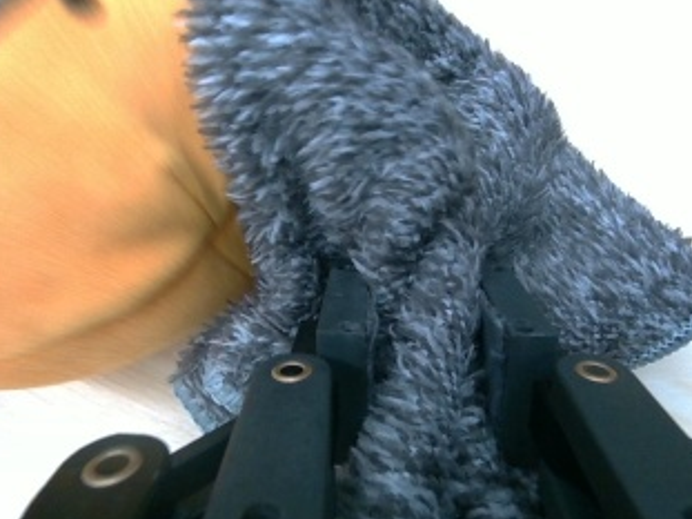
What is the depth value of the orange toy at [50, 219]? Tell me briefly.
Around 106 mm.

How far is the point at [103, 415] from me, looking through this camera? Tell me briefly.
The camera is 146 mm from the point at [103, 415].

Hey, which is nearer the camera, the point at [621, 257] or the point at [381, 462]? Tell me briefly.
The point at [381, 462].

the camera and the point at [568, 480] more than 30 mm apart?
yep

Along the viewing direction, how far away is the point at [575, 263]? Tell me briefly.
96 mm.

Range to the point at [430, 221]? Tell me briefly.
I'd estimate 81 mm.

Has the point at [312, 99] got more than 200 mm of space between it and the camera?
nope

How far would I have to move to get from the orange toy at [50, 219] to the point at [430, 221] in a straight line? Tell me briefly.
Approximately 81 mm.

